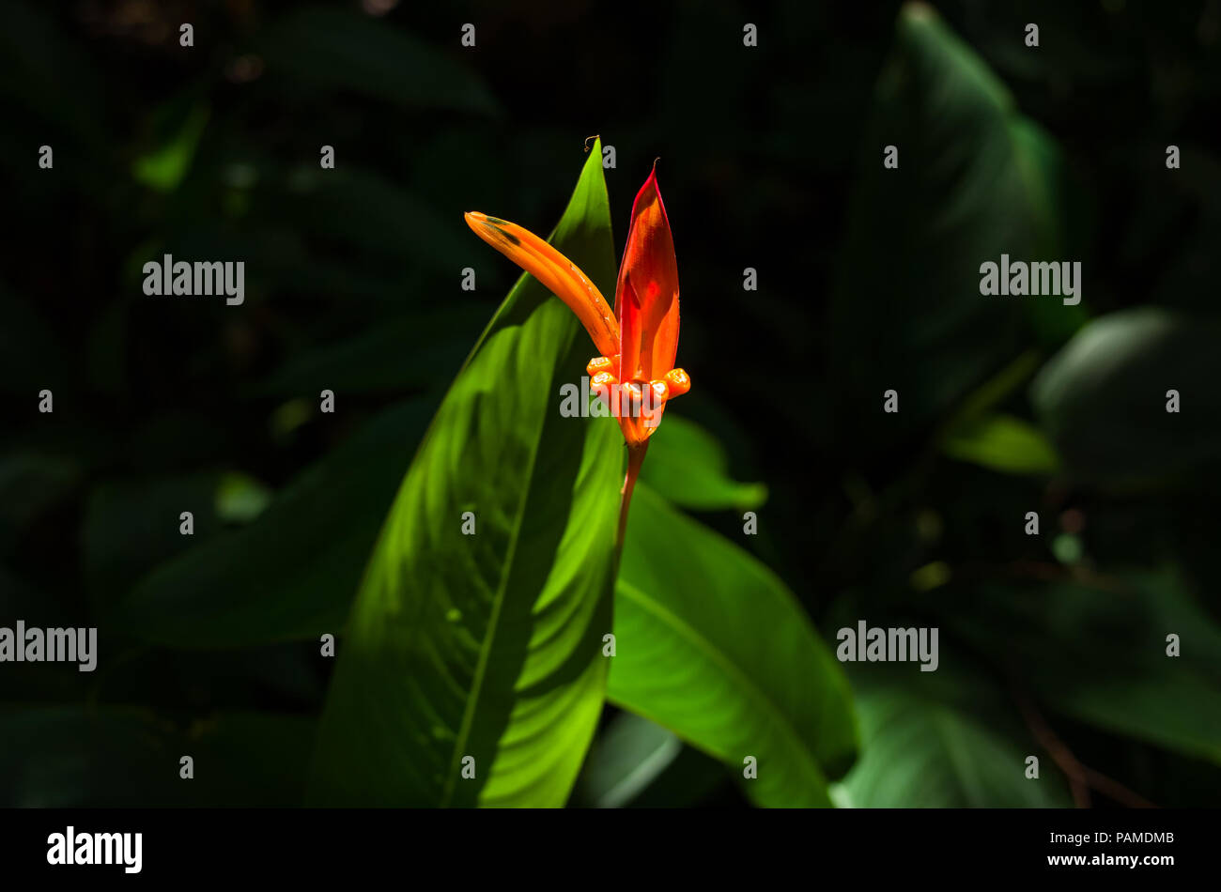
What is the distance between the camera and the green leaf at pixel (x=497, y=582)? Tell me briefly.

It's about 45.2 cm away.

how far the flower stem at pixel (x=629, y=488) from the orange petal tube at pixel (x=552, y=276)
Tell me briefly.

Around 7.0 cm, point to point.

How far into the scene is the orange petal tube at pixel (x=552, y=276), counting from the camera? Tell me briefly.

It's roughly 34.6 cm from the lens.

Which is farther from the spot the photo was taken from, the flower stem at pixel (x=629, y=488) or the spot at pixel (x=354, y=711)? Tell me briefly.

Looks like the spot at pixel (x=354, y=711).

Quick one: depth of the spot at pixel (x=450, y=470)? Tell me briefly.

Approximately 43.3 cm.

